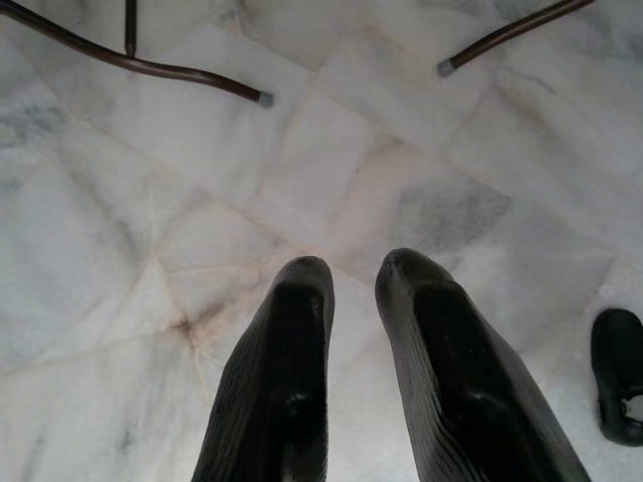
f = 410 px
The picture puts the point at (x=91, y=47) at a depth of 66 centimetres.
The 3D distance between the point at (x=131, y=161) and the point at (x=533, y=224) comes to 77 centimetres.
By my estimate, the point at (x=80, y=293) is 77 centimetres from the camera.
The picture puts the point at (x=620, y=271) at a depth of 66 centimetres.
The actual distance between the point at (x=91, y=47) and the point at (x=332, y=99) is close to 41 centimetres.
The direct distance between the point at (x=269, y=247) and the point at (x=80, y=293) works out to 38 centimetres.
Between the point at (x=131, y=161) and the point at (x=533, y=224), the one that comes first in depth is the point at (x=533, y=224).
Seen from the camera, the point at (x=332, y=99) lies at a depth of 77 centimetres.
